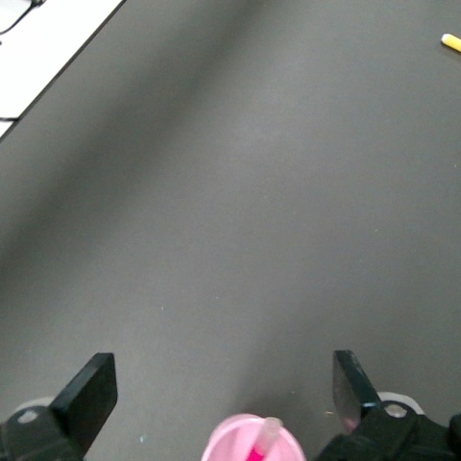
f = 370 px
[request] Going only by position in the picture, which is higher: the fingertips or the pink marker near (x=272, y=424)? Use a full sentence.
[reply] In the picture, the fingertips appear higher than the pink marker near (x=272, y=424).
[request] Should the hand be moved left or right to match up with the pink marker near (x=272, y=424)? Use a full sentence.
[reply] Measured against the claw, the pink marker near (x=272, y=424) lies right.
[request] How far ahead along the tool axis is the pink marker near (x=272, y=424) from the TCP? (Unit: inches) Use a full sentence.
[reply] The fingertips would come level with the pink marker near (x=272, y=424) after a forward move of 5.8 inches.
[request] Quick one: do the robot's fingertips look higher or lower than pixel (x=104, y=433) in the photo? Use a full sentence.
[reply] The robot's fingertips are higher in the photo.
